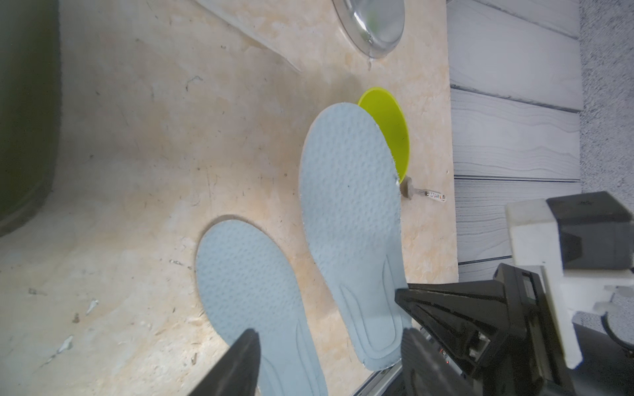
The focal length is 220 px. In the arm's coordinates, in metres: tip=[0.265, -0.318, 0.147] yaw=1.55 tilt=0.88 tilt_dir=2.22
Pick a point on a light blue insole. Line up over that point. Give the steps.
Light blue insole: at (245, 277)
Spot straight below the gripper: (220, 274)
Offset right in the picture ≈ 0.022 m
Offset up in the picture ≈ -0.006 m
Picture right, in the arm's axes = (cos(yaw), sin(yaw)) = (cos(1.55), sin(1.55)) = (0.021, 1.000)
Picture up, in the arm's axes = (-sin(yaw), cos(yaw)) = (-1.000, 0.021)
Move = offset right × picture right + offset up × picture up = 0.022 × (0.021, 1.000) + (-0.006) × (-1.000, 0.021) = (0.006, 0.022) m
Target = tip + move = (0.265, -0.318) + (0.006, 0.022) = (0.271, -0.296) m
Length of the move = √(0.006² + 0.022²) = 0.023 m
Lined up before moving (within 0.02 m)? 0.023 ≥ 0.02, so no
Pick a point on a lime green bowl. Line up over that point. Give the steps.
Lime green bowl: at (377, 101)
Spot straight below the gripper: (220, 274)
Offset right in the picture ≈ 0.171 m
Offset up in the picture ≈ 0.180 m
Picture right, in the arm's axes = (cos(yaw), sin(yaw)) = (cos(1.55), sin(1.55)) = (0.021, 1.000)
Picture up, in the arm's axes = (-sin(yaw), cos(yaw)) = (-1.000, 0.021)
Move = offset right × picture right + offset up × picture up = 0.171 × (0.021, 1.000) + 0.180 × (-1.000, 0.021) = (-0.176, 0.175) m
Target = tip + move = (0.265, -0.318) + (-0.176, 0.175) = (0.089, -0.143) m
Length of the move = √((-0.176)² + 0.175²) = 0.248 m
Lined up before moving (within 0.02 m)? 0.248 ≥ 0.02, so no
